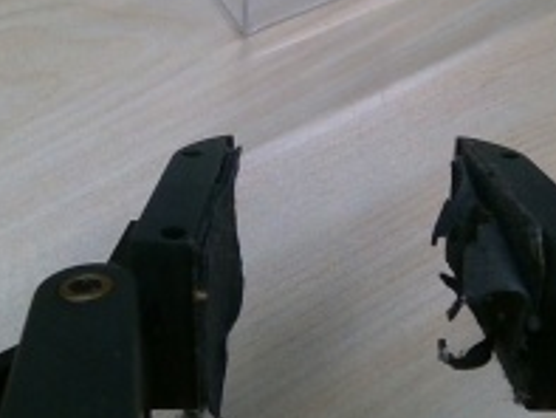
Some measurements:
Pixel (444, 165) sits 15.9 cm from the camera.
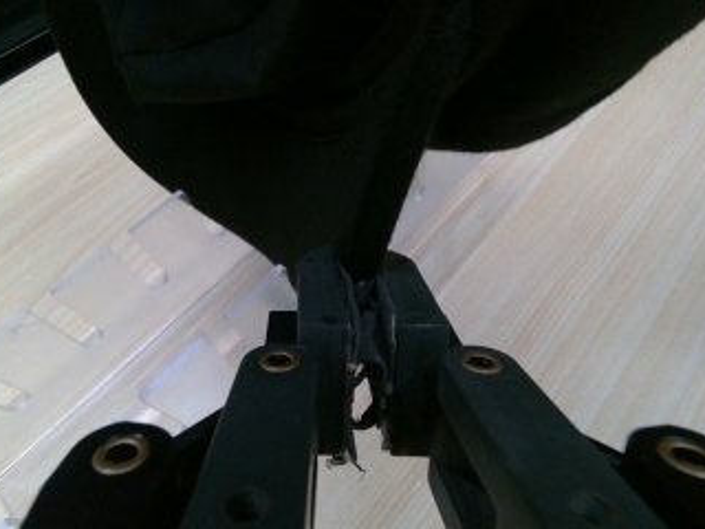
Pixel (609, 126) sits 31.5 cm from the camera.
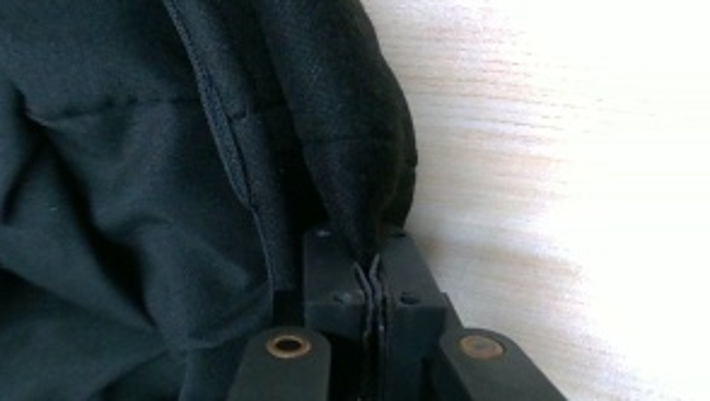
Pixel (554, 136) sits 14.4 cm from the camera.
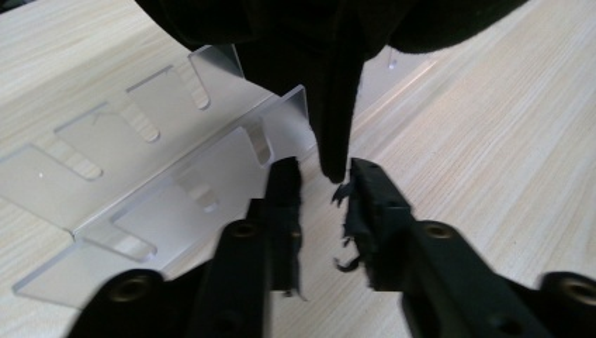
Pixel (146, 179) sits 20.4 cm from the camera.
